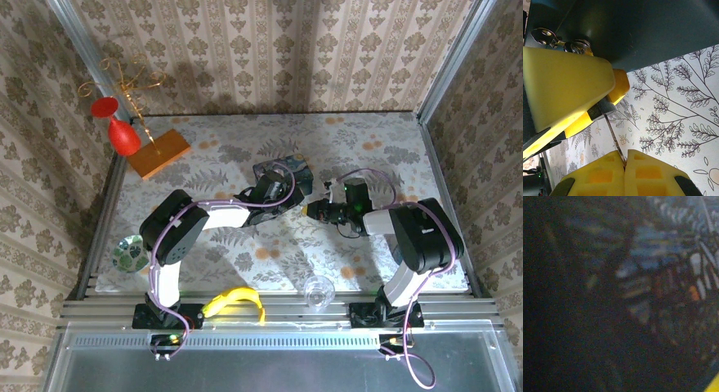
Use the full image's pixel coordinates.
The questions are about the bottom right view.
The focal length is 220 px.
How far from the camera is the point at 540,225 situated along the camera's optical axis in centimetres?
3.9

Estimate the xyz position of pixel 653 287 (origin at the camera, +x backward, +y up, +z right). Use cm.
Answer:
(-4.8, 0.2, 0.7)

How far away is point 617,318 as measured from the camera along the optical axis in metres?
0.04

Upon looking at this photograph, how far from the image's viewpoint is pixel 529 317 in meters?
0.04

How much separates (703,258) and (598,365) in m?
0.04

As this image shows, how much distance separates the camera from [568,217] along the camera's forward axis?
0.04m

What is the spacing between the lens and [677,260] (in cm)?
5.3

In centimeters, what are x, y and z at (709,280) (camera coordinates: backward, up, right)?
(-5.9, 0.4, 2.5)

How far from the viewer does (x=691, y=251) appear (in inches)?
2.20

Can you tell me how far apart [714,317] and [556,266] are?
4.3 centimetres

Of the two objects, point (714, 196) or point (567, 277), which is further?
point (714, 196)

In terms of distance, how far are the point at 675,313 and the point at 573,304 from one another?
0.079 ft

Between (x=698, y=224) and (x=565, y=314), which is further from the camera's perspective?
(x=698, y=224)

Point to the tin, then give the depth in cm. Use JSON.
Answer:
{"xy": [651, 266], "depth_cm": 4.8}

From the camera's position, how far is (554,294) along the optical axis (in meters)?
0.04

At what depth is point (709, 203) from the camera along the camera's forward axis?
0.06m
